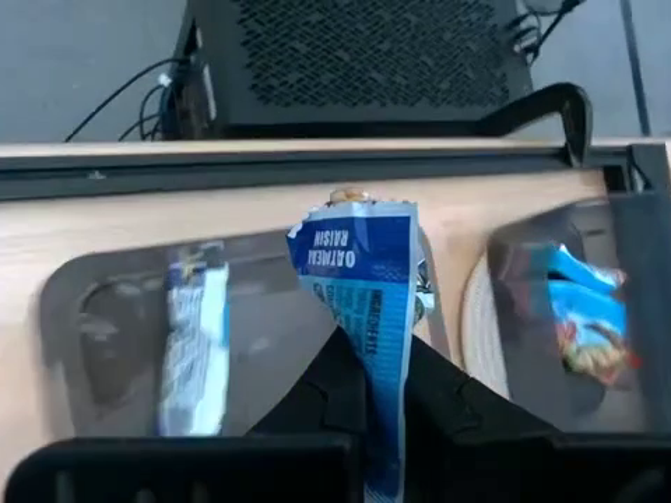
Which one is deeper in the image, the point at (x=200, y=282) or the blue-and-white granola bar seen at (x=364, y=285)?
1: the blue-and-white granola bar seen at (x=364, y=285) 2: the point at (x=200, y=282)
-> 2
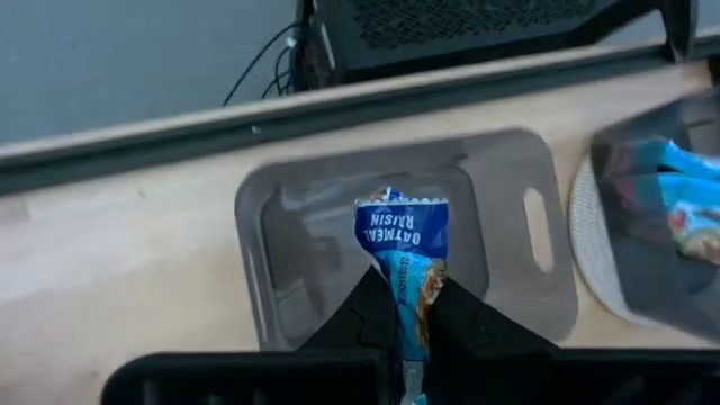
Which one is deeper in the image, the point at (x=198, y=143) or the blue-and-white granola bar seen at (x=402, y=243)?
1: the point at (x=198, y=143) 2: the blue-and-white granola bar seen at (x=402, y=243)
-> 1
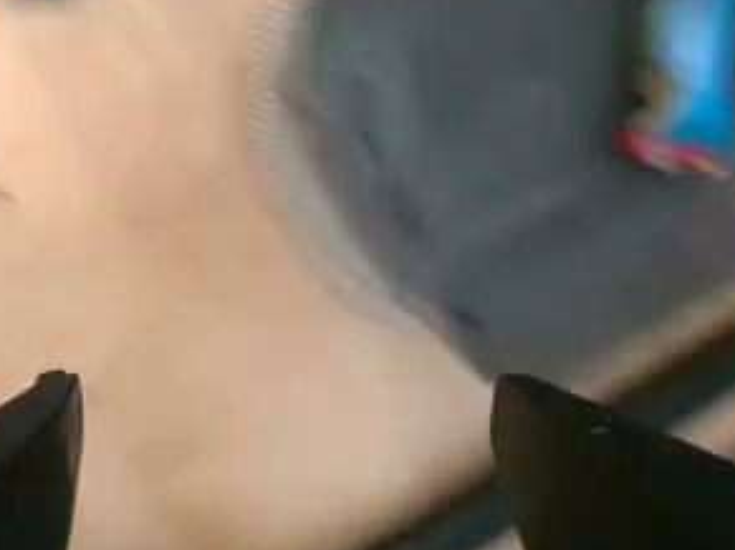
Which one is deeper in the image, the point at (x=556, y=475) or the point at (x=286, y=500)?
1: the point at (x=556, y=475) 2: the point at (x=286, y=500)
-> 2
